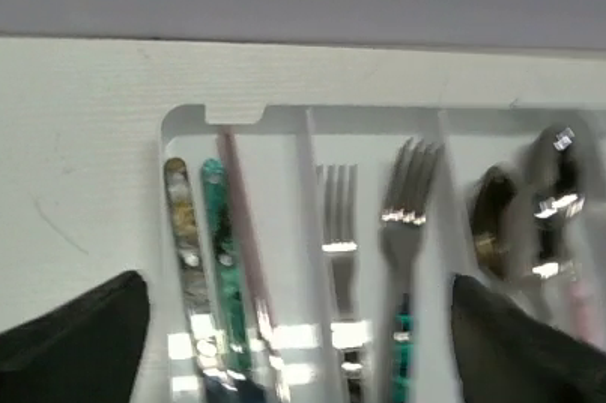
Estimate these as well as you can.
measured fingertip distance to the tray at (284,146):
205 mm
